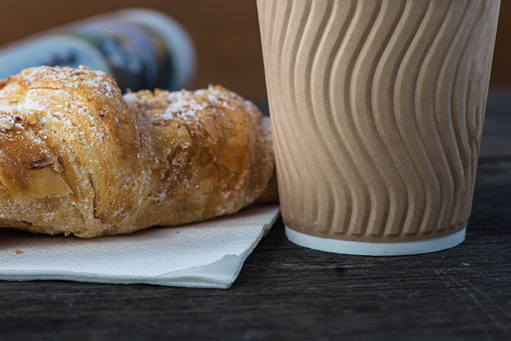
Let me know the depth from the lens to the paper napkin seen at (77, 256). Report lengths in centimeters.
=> 49.1 centimetres
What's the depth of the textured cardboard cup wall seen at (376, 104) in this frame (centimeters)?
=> 48.5 centimetres
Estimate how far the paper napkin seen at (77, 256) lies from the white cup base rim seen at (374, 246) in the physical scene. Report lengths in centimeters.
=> 10.2 centimetres
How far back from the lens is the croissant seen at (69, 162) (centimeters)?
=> 49.9 centimetres
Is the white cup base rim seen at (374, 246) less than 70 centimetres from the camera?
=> yes
